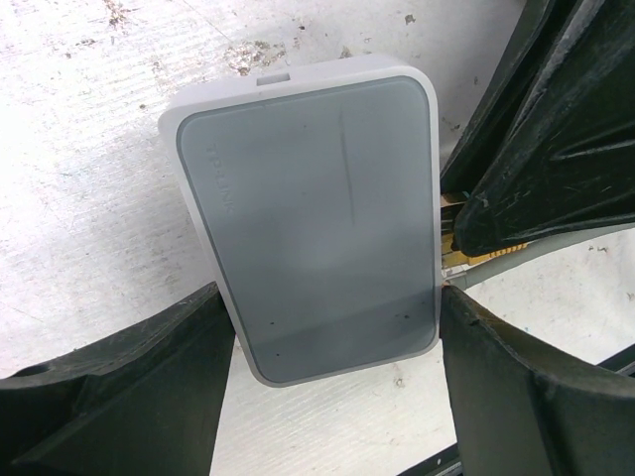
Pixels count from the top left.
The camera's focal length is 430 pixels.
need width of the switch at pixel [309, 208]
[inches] 2.7
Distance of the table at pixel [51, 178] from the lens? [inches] 5.9
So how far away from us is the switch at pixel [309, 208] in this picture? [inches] 4.7
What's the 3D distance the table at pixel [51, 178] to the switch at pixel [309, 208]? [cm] 10.0
